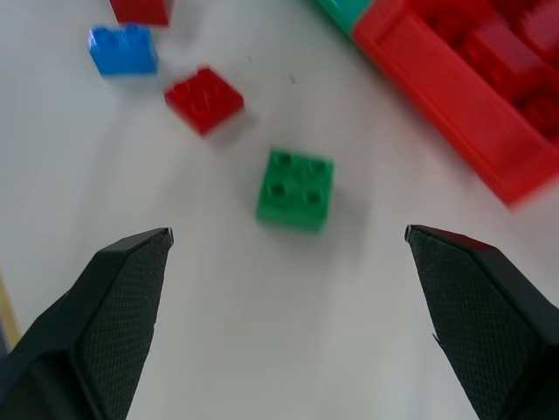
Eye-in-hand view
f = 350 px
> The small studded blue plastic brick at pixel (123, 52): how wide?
3.3 centimetres
